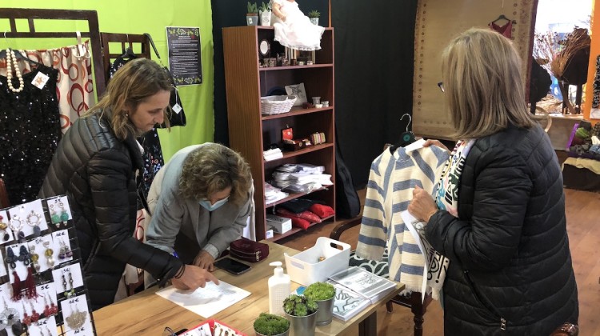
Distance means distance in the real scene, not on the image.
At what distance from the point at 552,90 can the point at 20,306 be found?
6555 millimetres

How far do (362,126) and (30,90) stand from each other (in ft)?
11.4

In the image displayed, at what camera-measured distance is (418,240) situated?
1618 mm

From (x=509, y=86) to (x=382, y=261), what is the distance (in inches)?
56.5

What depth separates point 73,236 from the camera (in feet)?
3.87

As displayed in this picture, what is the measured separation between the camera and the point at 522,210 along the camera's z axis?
1295mm

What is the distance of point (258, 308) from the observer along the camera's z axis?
1.63 meters

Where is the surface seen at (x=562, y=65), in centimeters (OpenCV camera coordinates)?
(319, -125, 593)

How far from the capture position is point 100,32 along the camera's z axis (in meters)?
2.90

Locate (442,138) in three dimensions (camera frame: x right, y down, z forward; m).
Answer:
(1.91, -0.40, 6.54)

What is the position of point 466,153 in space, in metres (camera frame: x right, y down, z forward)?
(0.47, -0.04, 1.38)

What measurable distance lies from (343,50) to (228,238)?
319 centimetres

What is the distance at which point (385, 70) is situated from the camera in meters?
5.53

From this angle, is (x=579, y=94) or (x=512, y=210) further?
(x=579, y=94)

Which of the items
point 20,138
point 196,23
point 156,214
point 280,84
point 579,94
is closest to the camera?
point 156,214

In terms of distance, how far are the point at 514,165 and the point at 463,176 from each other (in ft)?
0.48

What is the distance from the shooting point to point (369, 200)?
2.49 metres

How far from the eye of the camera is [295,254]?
202 centimetres

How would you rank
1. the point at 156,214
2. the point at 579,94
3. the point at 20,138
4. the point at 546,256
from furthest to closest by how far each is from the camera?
the point at 579,94, the point at 20,138, the point at 156,214, the point at 546,256

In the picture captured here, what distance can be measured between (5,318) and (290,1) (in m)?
3.23

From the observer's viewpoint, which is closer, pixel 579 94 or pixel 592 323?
pixel 592 323

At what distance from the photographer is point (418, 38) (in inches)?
258

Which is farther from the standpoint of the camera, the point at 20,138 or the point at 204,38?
the point at 204,38
